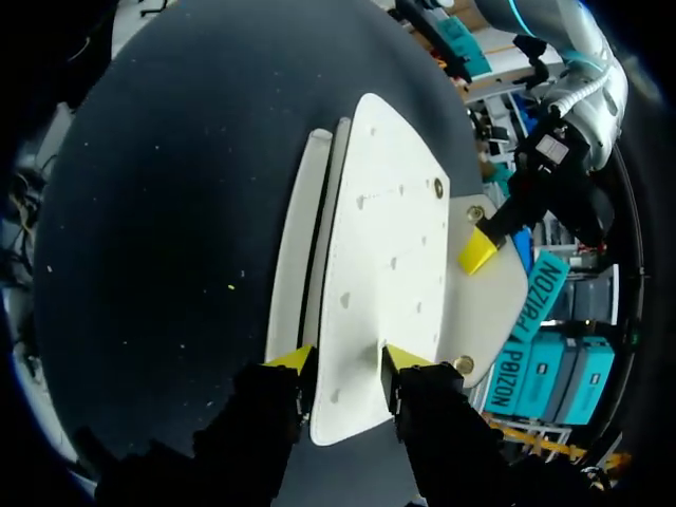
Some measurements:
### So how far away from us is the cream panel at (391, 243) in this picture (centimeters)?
roughly 12.7 cm

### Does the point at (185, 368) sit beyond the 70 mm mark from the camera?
yes

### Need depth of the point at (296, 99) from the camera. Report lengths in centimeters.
roughly 13.7 cm

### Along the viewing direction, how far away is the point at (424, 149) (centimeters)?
roughly 16.0 cm

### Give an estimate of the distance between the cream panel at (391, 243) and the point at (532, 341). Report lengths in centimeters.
roughly 92.7 cm

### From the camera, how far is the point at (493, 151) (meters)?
roughly 2.094 m

